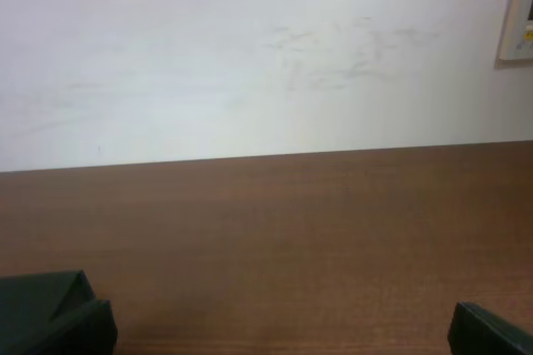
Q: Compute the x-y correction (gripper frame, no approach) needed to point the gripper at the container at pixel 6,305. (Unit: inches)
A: It's 7.3 in to the left and 3.8 in down in the gripper's frame.
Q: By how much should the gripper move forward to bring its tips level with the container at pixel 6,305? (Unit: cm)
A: 10.6 cm from the fingertips.
